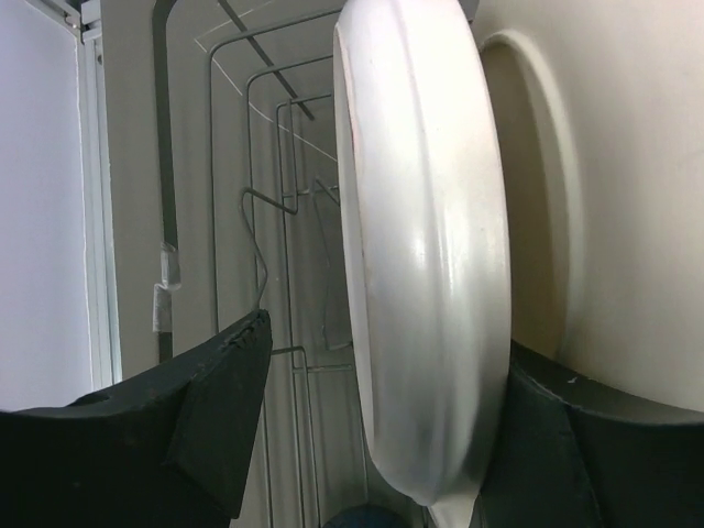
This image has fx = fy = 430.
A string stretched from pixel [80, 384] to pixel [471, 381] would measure 15.3 in.
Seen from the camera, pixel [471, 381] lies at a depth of 3.6 in.
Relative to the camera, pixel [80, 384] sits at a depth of 14.4 in.
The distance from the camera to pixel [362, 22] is 3.9 in.
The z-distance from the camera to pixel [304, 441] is 10.7 in.
